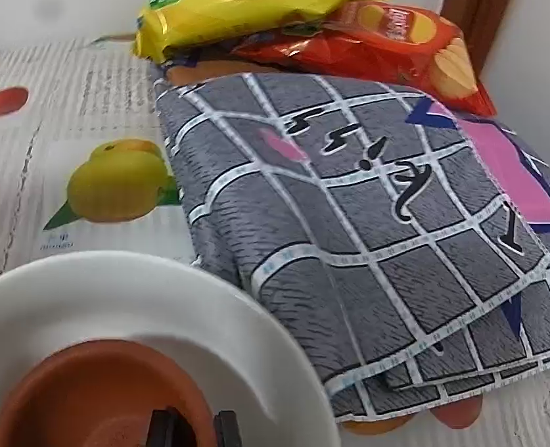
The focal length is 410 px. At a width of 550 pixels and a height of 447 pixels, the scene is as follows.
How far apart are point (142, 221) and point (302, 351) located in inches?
4.77

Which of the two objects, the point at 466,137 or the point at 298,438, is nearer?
the point at 298,438

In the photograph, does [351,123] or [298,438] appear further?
[351,123]

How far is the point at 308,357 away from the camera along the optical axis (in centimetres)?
10.4

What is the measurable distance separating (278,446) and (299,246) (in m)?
0.062

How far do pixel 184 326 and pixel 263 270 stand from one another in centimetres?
3.0

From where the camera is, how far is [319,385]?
0.095 metres

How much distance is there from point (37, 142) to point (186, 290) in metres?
0.183

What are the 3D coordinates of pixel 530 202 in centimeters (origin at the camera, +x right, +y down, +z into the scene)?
(15.8, -2.3, 21.5)

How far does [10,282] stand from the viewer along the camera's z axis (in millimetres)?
95

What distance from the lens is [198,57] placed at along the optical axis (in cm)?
30.1

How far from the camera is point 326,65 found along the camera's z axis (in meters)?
0.295

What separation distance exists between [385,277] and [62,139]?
0.203 m

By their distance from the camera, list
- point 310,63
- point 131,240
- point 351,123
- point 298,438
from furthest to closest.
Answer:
point 310,63, point 351,123, point 131,240, point 298,438

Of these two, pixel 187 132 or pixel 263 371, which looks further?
pixel 187 132

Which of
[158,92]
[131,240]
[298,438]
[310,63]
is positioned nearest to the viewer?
[298,438]

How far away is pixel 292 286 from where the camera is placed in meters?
0.118

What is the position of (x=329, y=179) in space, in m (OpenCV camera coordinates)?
(0.026, -0.022, 0.194)

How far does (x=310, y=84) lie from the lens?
222mm

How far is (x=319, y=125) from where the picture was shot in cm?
20.9

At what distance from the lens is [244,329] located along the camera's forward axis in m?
0.106

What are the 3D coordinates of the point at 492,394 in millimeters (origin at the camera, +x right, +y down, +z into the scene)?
(113, 75, 168)

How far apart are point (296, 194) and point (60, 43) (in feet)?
1.071
